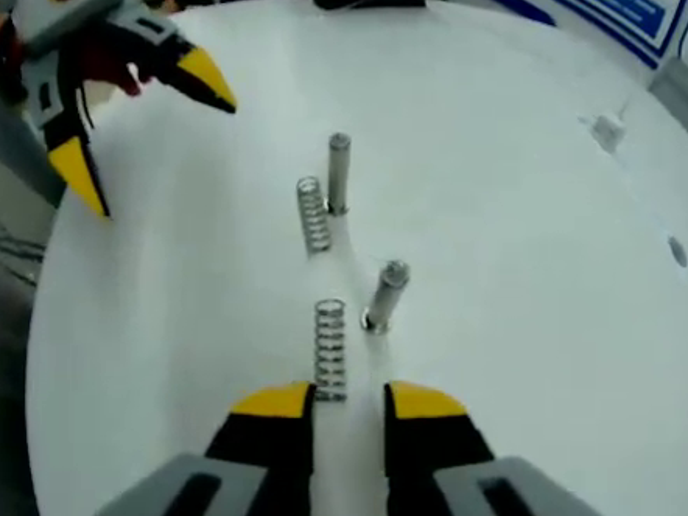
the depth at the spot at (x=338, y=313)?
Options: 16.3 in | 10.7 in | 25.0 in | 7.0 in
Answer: 7.0 in
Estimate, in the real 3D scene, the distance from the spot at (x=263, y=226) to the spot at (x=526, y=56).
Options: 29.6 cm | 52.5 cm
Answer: 52.5 cm
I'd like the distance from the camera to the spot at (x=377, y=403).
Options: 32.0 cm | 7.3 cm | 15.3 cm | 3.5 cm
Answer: 15.3 cm
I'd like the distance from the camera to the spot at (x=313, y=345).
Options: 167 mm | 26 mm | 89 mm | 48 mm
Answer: 167 mm
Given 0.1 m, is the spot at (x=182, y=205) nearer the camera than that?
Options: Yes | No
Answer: No
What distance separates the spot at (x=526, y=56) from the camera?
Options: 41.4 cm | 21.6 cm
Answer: 41.4 cm
